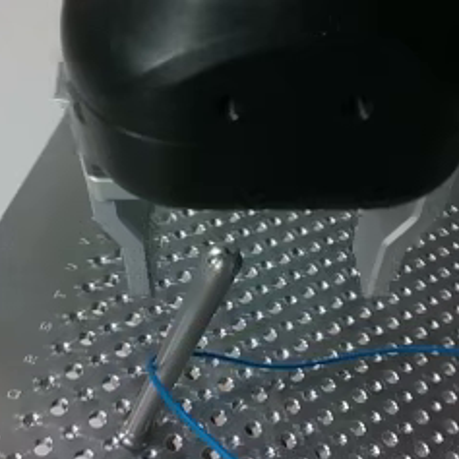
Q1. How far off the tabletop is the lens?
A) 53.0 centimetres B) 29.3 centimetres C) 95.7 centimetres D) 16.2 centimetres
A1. B) 29.3 centimetres

